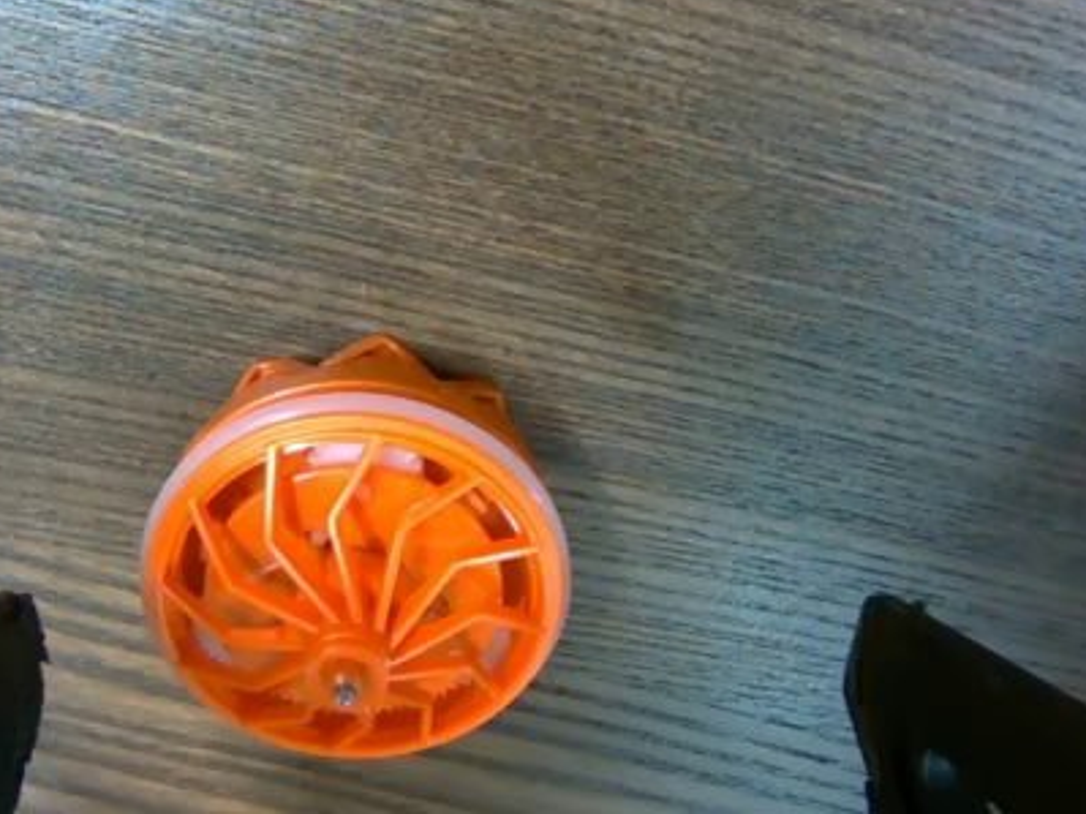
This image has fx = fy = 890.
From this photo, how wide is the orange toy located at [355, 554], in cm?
4.9 cm
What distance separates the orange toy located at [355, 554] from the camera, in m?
0.101 m
